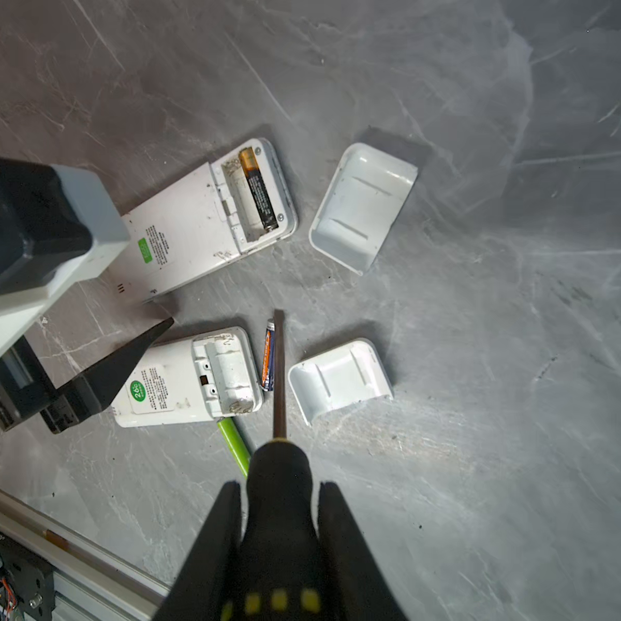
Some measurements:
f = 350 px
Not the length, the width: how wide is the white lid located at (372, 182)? 3.8 centimeters
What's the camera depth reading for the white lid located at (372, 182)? 18.3 centimeters
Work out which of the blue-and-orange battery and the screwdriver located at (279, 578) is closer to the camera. the screwdriver
